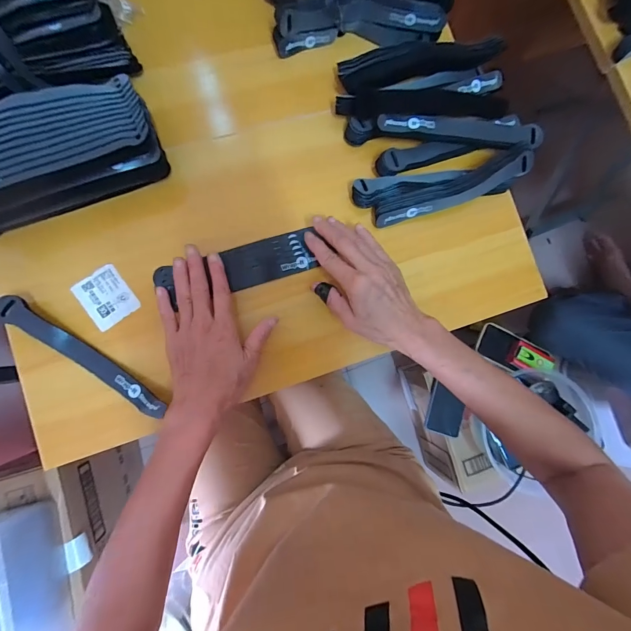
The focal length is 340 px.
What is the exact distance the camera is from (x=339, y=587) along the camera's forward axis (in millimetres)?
225

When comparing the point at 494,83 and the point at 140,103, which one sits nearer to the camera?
the point at 140,103

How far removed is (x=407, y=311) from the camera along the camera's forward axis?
33.9cm

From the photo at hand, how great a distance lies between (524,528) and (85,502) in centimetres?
77.0

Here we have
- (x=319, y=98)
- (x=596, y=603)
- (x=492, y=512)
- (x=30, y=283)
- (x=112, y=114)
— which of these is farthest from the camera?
(x=492, y=512)

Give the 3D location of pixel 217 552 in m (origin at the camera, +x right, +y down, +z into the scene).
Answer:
(-0.111, 0.268, 0.381)

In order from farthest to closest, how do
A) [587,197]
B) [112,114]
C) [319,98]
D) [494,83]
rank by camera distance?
[587,197] → [319,98] → [494,83] → [112,114]

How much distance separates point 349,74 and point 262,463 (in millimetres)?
490

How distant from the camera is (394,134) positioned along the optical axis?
398 millimetres

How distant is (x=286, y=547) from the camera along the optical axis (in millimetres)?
288

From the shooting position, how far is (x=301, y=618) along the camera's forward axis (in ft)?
0.699

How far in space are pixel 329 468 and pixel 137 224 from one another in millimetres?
376

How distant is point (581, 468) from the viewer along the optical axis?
291 millimetres

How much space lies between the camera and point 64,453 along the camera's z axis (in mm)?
342

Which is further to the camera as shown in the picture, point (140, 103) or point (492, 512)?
point (492, 512)

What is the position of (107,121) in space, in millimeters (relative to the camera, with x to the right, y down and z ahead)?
(-194, -182, 315)

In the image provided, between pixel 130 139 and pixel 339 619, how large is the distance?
1.350 feet

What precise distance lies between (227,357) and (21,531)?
44.5 cm

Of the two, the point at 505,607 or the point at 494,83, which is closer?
the point at 505,607

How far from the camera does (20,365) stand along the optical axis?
13.43 inches

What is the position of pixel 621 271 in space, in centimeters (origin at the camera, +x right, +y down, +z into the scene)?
(85.3, -12.3, 93.6)

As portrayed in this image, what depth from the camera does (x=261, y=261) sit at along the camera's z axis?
38.7cm

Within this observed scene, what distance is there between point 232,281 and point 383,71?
300 mm
